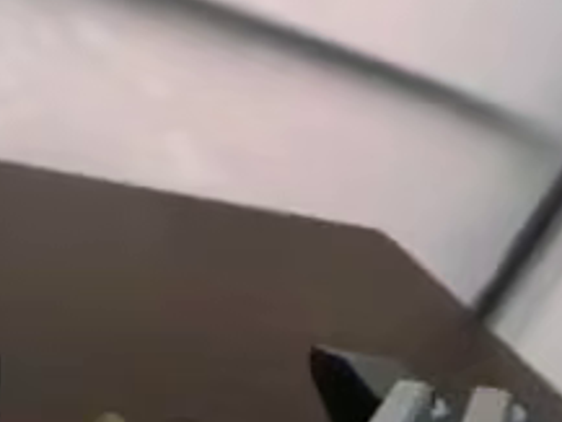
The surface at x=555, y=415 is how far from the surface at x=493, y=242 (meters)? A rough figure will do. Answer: 0.67
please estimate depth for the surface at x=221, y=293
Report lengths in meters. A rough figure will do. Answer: 0.69
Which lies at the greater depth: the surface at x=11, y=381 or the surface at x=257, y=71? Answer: surface at x=257, y=71
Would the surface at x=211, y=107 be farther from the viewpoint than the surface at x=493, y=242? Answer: no
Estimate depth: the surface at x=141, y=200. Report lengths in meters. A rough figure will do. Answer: 0.76
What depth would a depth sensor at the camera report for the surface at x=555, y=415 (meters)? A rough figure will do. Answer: 0.82
